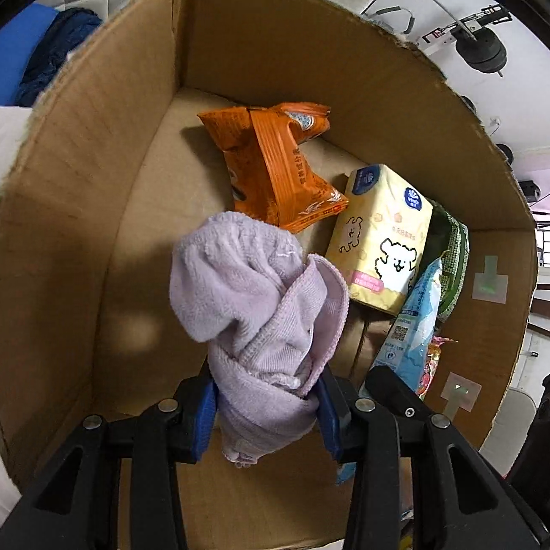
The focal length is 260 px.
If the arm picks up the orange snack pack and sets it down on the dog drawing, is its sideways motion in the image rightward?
yes

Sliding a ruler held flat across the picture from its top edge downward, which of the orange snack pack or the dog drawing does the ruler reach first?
the orange snack pack

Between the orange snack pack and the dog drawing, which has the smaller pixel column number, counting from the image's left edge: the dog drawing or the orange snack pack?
the orange snack pack

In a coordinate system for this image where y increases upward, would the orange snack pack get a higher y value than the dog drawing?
yes

